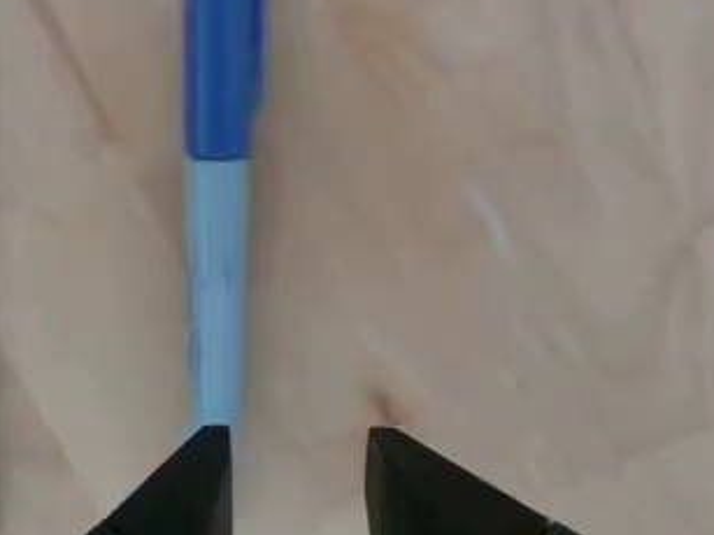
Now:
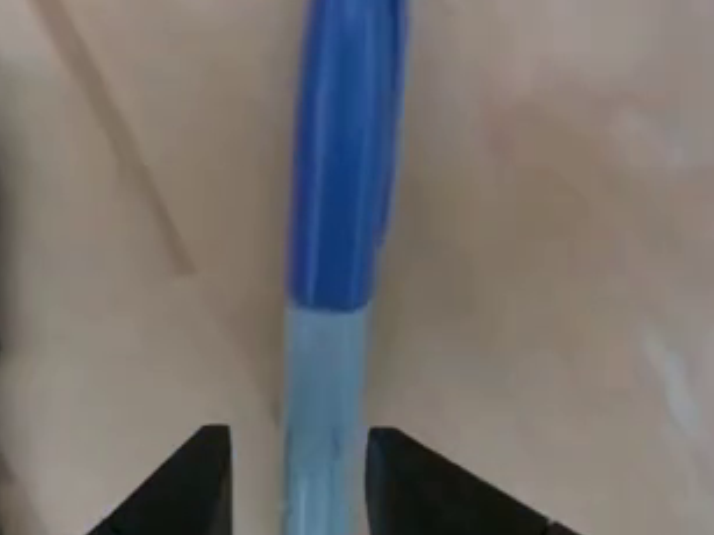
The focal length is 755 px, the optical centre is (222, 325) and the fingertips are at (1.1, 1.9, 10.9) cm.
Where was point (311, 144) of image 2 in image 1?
[196, 24]
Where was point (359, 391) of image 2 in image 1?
[245, 230]
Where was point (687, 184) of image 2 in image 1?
[488, 62]
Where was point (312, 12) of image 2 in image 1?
out of view
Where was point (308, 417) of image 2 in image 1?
[200, 246]
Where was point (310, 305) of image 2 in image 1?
[202, 158]
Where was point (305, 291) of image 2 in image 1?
[198, 147]
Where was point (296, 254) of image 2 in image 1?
[189, 117]
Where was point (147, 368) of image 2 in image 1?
[82, 221]
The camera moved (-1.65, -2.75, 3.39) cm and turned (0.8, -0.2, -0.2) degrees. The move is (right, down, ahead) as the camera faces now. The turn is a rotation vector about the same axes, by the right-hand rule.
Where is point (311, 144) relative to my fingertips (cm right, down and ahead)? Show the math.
Same point in image 1: (196, 24)
Lens distortion: small
With the camera's turn undone = (196, 24) rotated by (-0.8, 0.2, 0.2) degrees = (200, 36)
Parallax in x = 200 - 311 = -111 px
Pixels from centre = 200 - 222 = -22 px
Depth = (focal length * move right - pixels from centre * move ahead) / parallax = (755 * (-1.65) - (-22) * 3.39) / (-111) = (-1245.75 - (-74.58)) / (-111) = -1171.17 / (-111) = 10.6 cm
Right of the camera = (x - centre x) * depth / focal length = (311 - 222) * 10.6 / 755 = 1.2 cm
Down from the camera = (y - centre y) * depth / focal length = (144 - 325) * 10.6 / 755 = -2.5 cm
Offset = (right, down, depth) - fingertips = (1.2, -2.5, 10.6) - (1.1, 1.9, 10.9) = (0.1, -4.4, -0.3) cm
Between the fingers? no
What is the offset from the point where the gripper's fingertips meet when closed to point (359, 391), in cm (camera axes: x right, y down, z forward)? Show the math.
Same point in image 1: (245, 230)
Lens distortion: small
With the camera's turn undone = (245, 230) rotated by (-0.8, 0.2, 0.2) degrees = (248, 241)
Parallax in y = 241 - 391 = -150 px
Pixels from centre = 241 - 325 = -84 px
Depth = (focal length * move down - pixels from centre * move ahead) / parallax = (755 * (-2.75) - (-84) * 3.39) / (-150) = (-2076.25 - (-284.76)) / (-150) = -1791.49 / (-150) = 11.9 cm
Right of the camera = (x - centre x) * depth / focal length = (359 - 222) * 11.9 / 755 = 2.2 cm
Down from the camera = (y - centre y) * depth / focal length = (391 - 325) * 11.9 / 755 = 1.0 cm
Offset = (right, down, depth) - fingertips = (2.2, 1.0, 11.9) - (1.1, 1.9, 10.9) = (1.1, -0.9, 1.0) cm
Between the fingers? maybe
